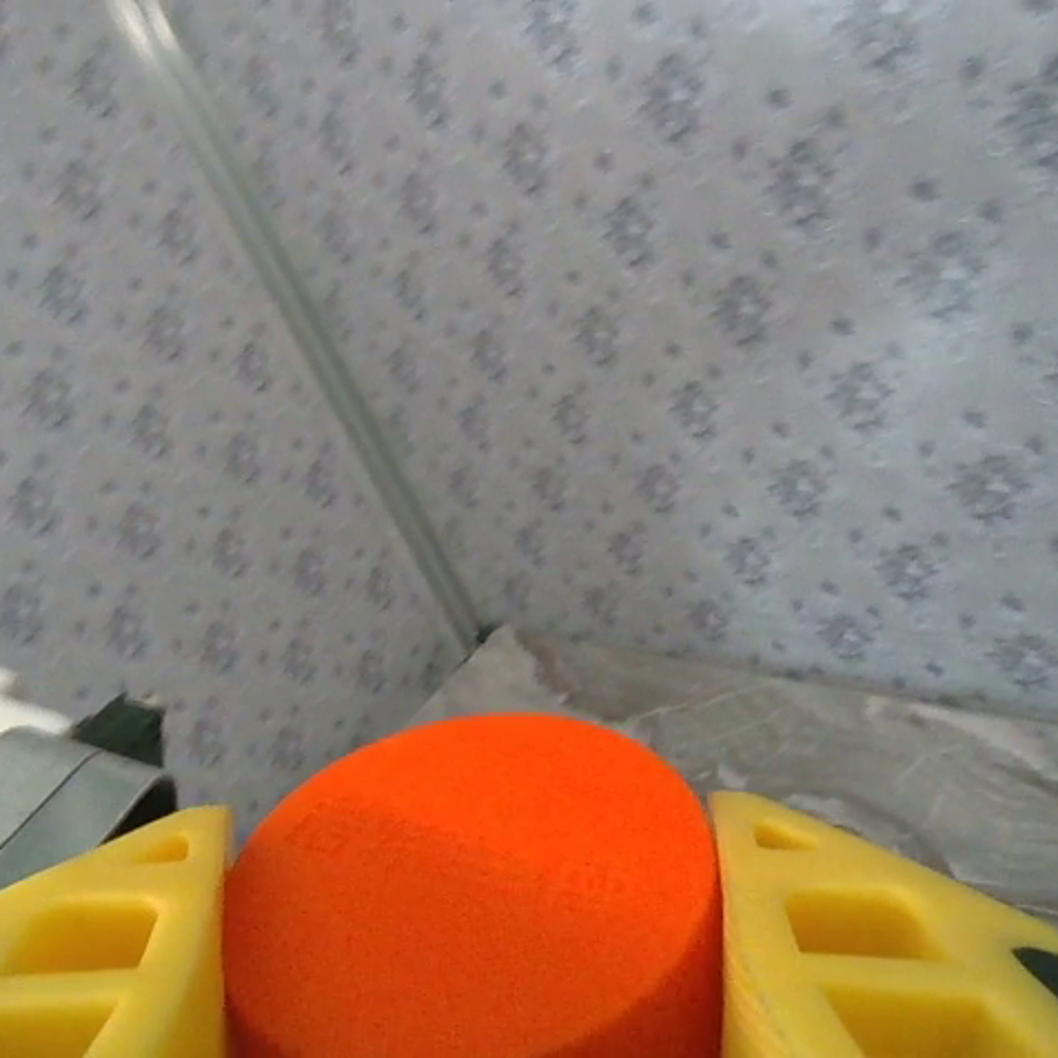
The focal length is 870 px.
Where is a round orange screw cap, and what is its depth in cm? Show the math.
Position in the image: (489, 886)
Opposite edges: (227, 886), (717, 886)
Span in pixels = 717 - 227 = 490 px
Physical span ≈ 4.2 cm
Depth = focal length × physical span / span in pixels = 870 × 4.2 / 490 = 7.5 cm
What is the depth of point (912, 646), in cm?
59.4
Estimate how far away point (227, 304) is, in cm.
79.2
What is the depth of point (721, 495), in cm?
63.1
